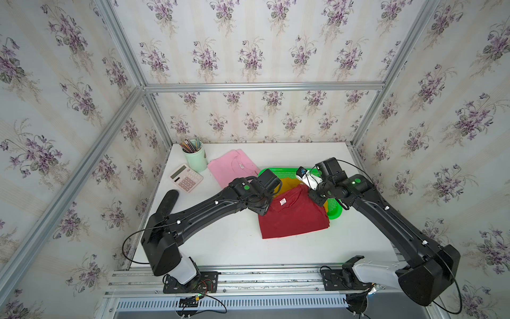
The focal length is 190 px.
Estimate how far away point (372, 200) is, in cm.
48.8
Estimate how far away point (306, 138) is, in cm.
126.3
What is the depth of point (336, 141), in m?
1.277
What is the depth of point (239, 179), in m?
0.557
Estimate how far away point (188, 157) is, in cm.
102.5
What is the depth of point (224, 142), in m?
1.263
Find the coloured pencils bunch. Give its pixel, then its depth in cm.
(187, 146), 102.5 cm
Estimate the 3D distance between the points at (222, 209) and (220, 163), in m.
0.643
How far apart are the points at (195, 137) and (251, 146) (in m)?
0.359
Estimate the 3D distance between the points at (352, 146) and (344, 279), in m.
0.821
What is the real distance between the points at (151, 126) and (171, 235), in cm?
85.1
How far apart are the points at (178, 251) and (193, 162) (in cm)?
67.5
